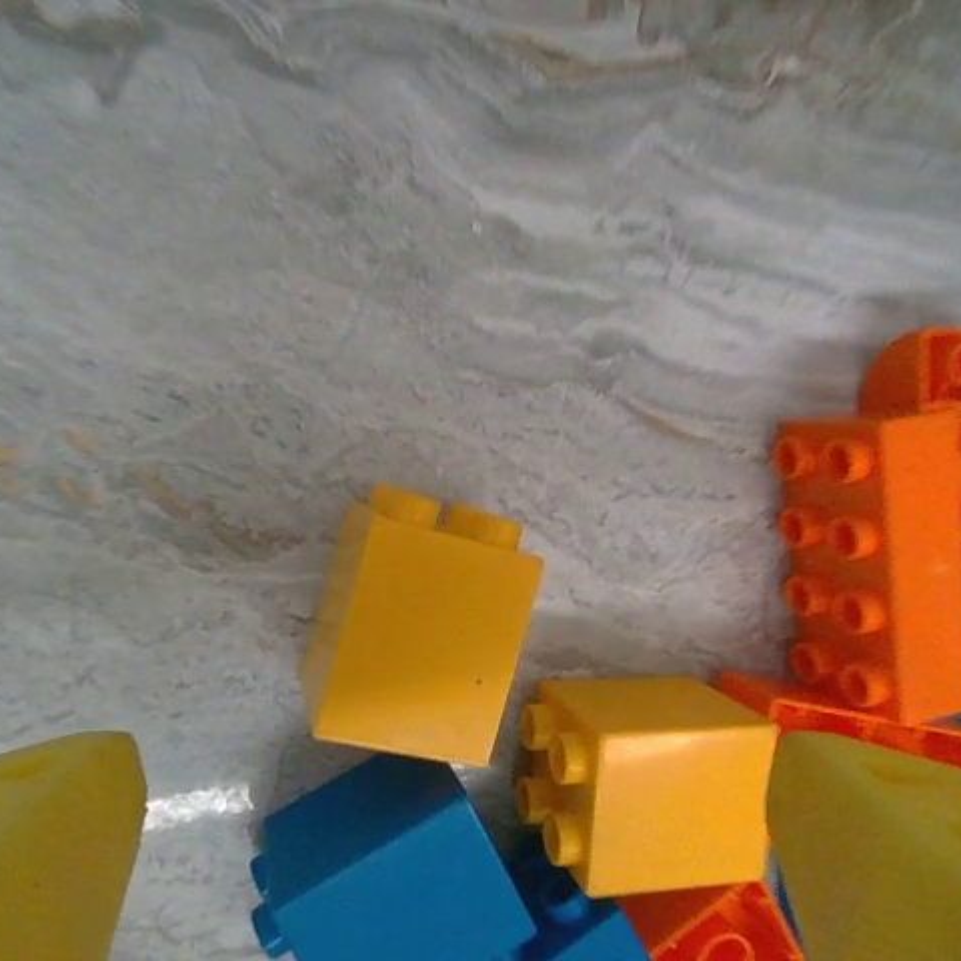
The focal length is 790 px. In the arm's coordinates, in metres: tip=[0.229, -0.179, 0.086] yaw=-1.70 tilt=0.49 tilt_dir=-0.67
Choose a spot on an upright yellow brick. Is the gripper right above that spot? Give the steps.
Upright yellow brick: pixel (419, 625)
Spot straight below the gripper: (391, 684)
Error right in the image ≈ 0.005 m
Error up in the image ≈ 0.010 m
Image right, in the arm's axes = (cos(yaw), sin(yaw)) = (cos(-1.70), sin(-1.70)) = (-0.129, -0.992)
Image up, in the arm's axes = (-sin(yaw), cos(yaw)) = (0.992, -0.129)
Move = error right × image right + error up × image up = 0.005 × (-0.129, -0.992) + 0.010 × (0.992, -0.129) = (0.009, -0.006) m
Goal = tip + move = (0.229, -0.179) + (0.009, -0.006) = (0.238, -0.185) m
Distance to move = √(0.009² + (-0.006)²) = 0.011 m
Lined up (within 0.02 m)? 0.011 < 0.02, so yes
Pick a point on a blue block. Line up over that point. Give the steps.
Blue block: pixel (385, 871)
Spot straight below the gripper: (391, 684)
Error right in the image ≈ -0.001 m
Error up in the image ≈ -0.033 m
Image right, in the arm's axes = (cos(yaw), sin(yaw)) = (cos(-1.70), sin(-1.70)) = (-0.129, -0.992)
Image up, in the arm's axes = (-sin(yaw), cos(yaw)) = (0.992, -0.129)
Move = error right × image right + error up × image up = -0.001 × (-0.129, -0.992) + (-0.033) × (0.992, -0.129) = (-0.033, 0.005) m
Goal = tip + move = (0.229, -0.179) + (-0.033, 0.005) = (0.196, -0.174) m
Distance to move = √((-0.033)² + 0.005²) = 0.033 m
Lined up already (within 0.02 m)? 0.033 ≥ 0.02, so no
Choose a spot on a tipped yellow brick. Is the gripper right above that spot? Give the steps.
Tipped yellow brick: pixel (655, 779)
Spot straight below the gripper: (391, 684)
Error right in the image ≈ 0.050 m
Error up in the image ≈ -0.023 m
Image right, in the arm's axes = (cos(yaw), sin(yaw)) = (cos(-1.70), sin(-1.70)) = (-0.129, -0.992)
Image up, in the arm's axes = (-sin(yaw), cos(yaw)) = (0.992, -0.129)
Move = error right × image right + error up × image up = 0.050 × (-0.129, -0.992) + (-0.023) × (0.992, -0.129) = (-0.029, -0.047) m
Goal = tip + move = (0.229, -0.179) + (-0.029, -0.047) = (0.200, -0.226) m
Distance to move = √((-0.029)² + (-0.047)²) = 0.055 m
Lined up (within 0.02 m)? 0.055 ≥ 0.02, so no
